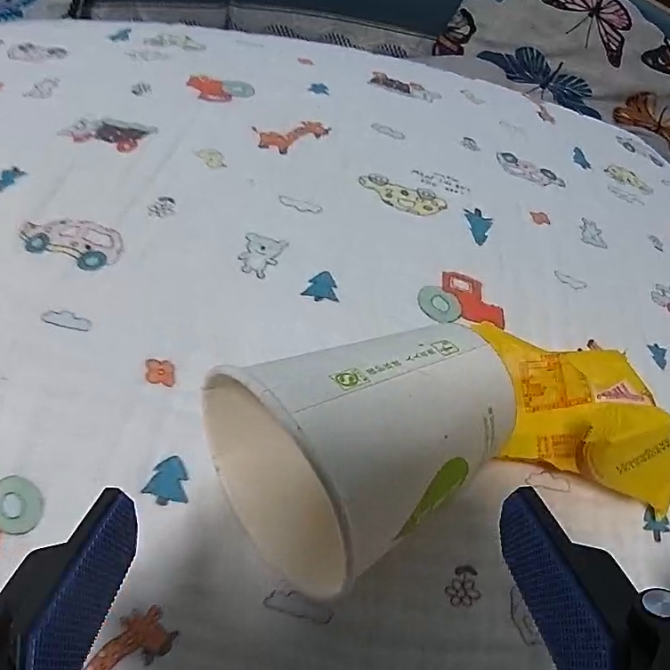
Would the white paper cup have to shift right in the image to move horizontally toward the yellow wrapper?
yes

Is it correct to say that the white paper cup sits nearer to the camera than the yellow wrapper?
yes

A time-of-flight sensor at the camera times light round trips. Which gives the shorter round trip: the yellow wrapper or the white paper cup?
the white paper cup

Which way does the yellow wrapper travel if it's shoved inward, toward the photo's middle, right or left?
left

